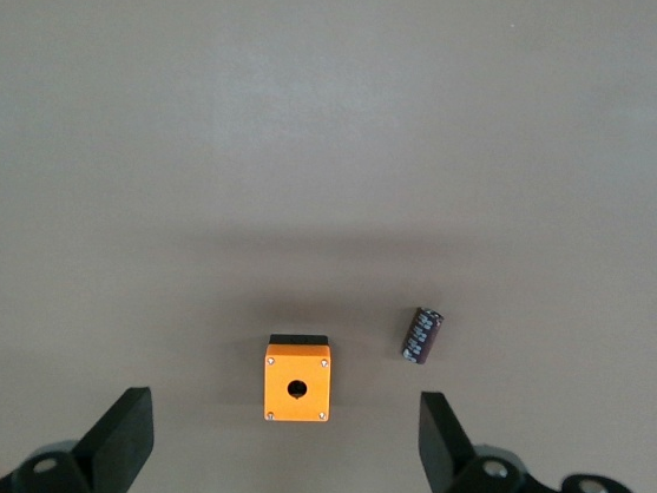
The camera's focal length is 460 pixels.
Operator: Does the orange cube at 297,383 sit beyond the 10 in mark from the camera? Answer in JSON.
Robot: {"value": true}
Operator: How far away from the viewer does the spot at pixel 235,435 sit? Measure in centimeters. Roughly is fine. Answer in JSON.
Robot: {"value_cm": 58}
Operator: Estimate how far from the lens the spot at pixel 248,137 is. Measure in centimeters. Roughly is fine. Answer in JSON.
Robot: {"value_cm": 51}
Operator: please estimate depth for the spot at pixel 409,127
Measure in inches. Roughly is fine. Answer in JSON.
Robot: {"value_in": 20}
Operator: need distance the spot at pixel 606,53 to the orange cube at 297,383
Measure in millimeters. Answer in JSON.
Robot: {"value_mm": 513}
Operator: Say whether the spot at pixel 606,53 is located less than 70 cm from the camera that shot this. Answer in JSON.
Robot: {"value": true}
